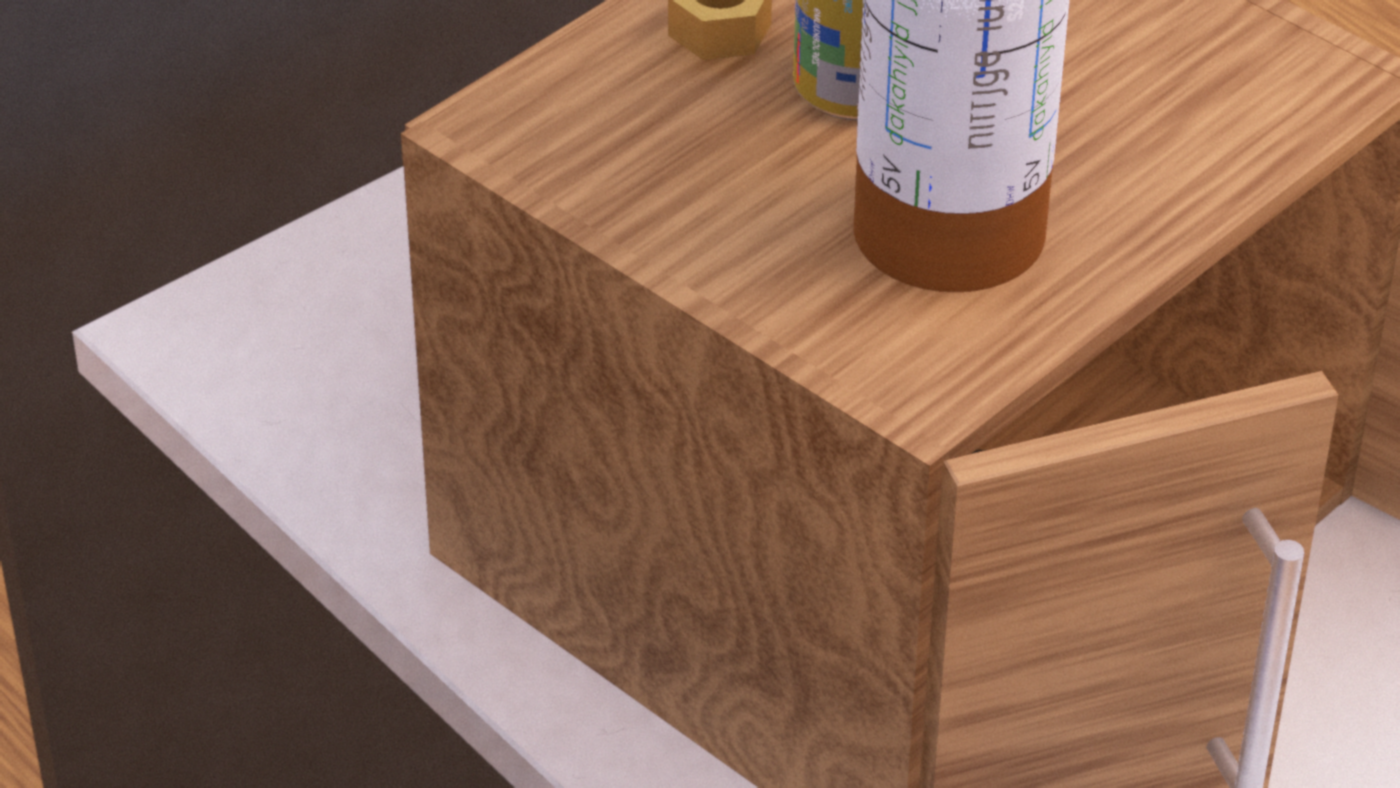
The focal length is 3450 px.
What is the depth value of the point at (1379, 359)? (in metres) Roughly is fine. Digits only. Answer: 1.5
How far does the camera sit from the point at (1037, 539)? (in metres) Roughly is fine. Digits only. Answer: 1.3
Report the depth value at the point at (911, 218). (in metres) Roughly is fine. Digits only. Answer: 1.3
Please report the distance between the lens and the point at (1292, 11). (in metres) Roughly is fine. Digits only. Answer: 1.5
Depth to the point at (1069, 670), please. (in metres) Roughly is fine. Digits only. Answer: 1.3
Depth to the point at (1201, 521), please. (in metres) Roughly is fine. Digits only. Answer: 1.3
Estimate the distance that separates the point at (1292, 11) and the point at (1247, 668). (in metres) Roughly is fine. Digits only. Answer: 0.3
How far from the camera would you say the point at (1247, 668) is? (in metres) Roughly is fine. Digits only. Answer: 1.4
